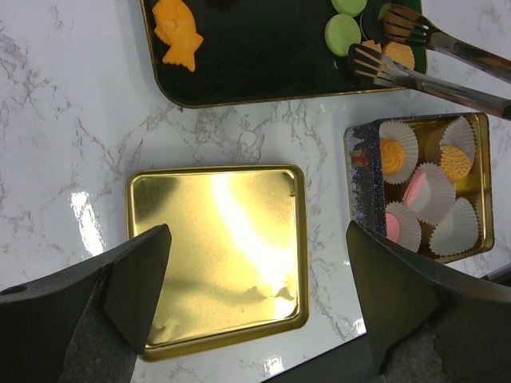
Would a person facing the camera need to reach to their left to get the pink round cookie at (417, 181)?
yes
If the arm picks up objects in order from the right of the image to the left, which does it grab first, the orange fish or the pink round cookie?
the pink round cookie
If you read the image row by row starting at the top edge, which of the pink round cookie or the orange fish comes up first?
the orange fish
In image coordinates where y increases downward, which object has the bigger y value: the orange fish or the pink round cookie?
the pink round cookie
